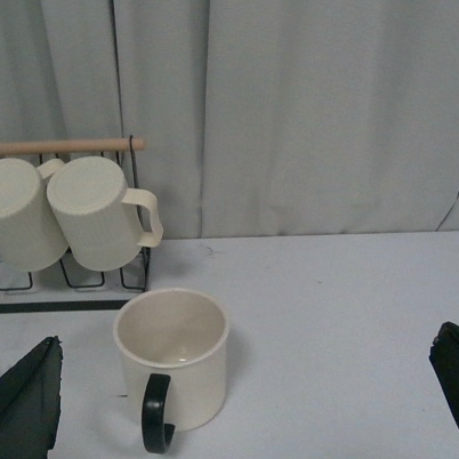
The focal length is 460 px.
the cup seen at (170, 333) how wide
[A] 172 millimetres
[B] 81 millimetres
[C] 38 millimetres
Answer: B
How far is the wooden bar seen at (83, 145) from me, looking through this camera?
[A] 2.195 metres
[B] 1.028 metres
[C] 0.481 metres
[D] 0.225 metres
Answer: C
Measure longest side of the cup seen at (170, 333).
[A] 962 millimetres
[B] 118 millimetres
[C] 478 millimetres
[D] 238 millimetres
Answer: B
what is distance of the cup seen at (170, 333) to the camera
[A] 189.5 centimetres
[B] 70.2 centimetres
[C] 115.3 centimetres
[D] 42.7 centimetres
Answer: D
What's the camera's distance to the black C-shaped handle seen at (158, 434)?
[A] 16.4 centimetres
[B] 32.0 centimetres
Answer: B
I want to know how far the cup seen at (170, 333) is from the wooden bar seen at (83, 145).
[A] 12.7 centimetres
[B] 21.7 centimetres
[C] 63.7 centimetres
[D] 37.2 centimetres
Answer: B
